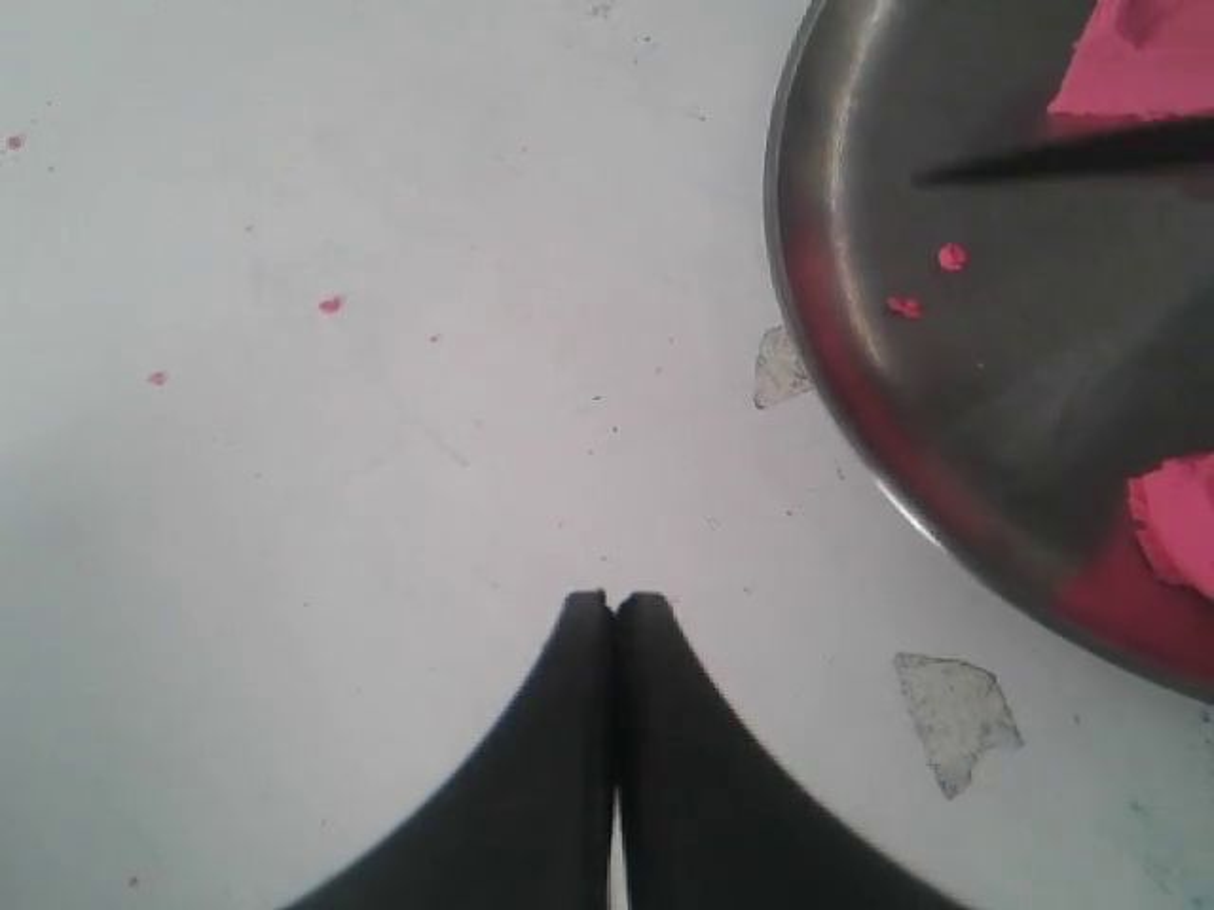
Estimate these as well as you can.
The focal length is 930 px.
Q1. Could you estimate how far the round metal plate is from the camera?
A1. 0.230 m.

